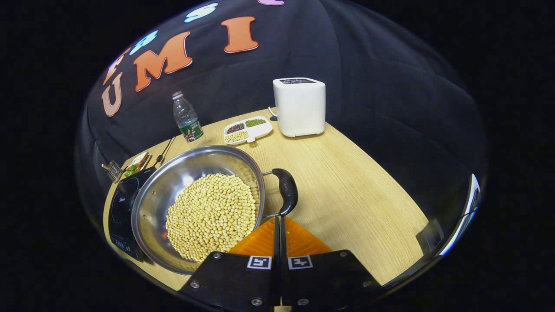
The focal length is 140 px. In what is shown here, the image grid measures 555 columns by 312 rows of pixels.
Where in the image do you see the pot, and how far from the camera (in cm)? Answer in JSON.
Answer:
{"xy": [197, 206], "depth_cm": 21.2}

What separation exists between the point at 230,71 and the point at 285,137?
0.479 metres

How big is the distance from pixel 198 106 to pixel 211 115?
9.0 cm

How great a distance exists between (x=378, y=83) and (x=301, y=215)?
0.697 meters

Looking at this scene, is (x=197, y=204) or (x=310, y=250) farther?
(x=197, y=204)

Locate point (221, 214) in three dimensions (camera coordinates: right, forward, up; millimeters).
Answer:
(-92, 196, -102)

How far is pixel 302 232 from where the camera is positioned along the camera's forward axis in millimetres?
105

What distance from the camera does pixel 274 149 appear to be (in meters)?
0.336

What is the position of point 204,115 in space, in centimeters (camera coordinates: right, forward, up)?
(-36.6, 59.3, 24.6)

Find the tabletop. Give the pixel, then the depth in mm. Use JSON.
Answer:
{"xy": [347, 190], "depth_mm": 213}

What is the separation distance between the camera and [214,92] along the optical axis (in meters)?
0.538

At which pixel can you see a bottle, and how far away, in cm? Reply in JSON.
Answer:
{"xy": [185, 117], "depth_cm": 28.6}

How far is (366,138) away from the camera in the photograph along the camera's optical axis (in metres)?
0.638

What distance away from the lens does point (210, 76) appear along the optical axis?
0.478 metres

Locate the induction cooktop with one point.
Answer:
(121,208)

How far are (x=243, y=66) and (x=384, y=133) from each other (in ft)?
2.526

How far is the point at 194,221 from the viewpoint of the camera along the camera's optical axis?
0.611ft

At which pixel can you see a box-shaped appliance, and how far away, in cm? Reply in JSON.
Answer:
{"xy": [299, 106], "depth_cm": 29.3}

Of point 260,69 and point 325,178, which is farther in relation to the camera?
point 260,69

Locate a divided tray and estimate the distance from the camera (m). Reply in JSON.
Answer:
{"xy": [247, 129], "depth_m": 0.408}

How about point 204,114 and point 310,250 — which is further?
point 204,114

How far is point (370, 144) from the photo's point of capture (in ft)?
2.056

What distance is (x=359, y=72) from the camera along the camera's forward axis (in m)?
0.465
